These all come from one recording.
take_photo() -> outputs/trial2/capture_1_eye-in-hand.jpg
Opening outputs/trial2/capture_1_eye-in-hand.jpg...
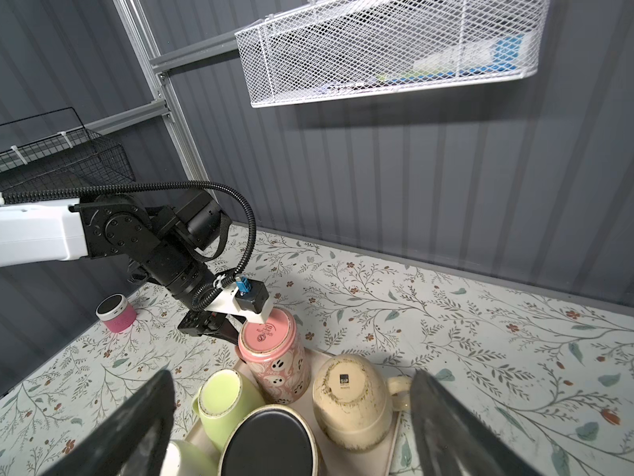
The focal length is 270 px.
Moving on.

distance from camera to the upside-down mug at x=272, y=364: 14.0 inches
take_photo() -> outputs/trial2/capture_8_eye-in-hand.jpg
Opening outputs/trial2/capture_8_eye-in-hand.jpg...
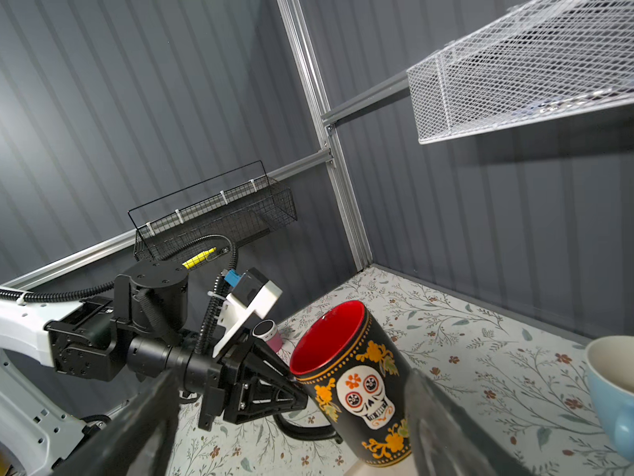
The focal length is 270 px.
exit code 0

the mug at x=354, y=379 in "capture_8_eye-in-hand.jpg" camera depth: 9.5 inches
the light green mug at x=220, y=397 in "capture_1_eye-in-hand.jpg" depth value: 12.9 inches
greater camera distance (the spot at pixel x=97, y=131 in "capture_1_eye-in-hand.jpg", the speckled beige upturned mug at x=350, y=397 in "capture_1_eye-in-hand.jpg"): the spot at pixel x=97, y=131 in "capture_1_eye-in-hand.jpg"
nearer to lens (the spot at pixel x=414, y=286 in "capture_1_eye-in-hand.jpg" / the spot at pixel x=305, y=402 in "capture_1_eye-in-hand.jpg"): the spot at pixel x=305, y=402 in "capture_1_eye-in-hand.jpg"
